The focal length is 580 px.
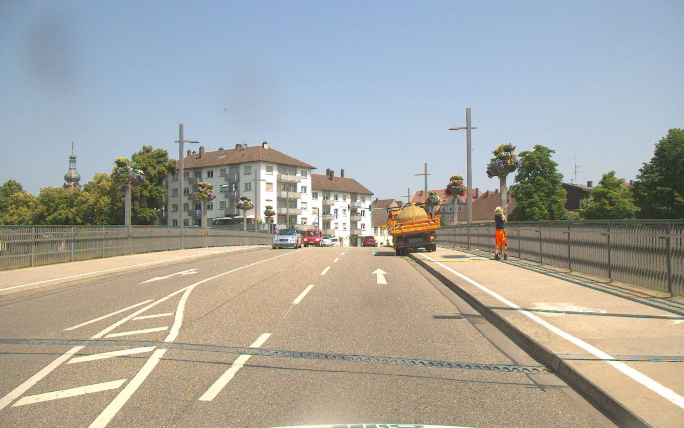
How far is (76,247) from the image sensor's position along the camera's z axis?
844 inches

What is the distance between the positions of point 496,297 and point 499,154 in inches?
468

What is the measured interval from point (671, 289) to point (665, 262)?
1.64ft

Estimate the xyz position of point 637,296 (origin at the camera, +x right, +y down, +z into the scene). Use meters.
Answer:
(5.14, 1.46, 10.22)

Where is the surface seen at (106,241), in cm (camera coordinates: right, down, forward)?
(-994, 120, 2372)

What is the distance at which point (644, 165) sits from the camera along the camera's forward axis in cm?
7829

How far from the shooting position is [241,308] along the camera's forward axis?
10284 millimetres

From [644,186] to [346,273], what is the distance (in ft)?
229

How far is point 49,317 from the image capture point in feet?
31.8

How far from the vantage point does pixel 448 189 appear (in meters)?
34.0

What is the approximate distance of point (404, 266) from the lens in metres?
20.4

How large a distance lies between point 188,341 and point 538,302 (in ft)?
19.4

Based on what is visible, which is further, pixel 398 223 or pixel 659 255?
pixel 398 223

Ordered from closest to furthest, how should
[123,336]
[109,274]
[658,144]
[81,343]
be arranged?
[81,343], [123,336], [109,274], [658,144]

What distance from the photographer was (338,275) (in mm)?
16982

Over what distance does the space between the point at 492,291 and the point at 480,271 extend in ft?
14.4

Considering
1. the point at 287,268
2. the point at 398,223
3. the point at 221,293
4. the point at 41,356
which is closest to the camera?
the point at 41,356

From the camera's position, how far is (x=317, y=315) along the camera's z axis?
31.4ft

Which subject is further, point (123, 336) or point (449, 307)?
point (449, 307)

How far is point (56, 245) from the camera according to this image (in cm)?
1995

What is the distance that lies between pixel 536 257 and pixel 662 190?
212 feet

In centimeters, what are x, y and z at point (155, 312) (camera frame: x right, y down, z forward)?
(-327, 167, 982)
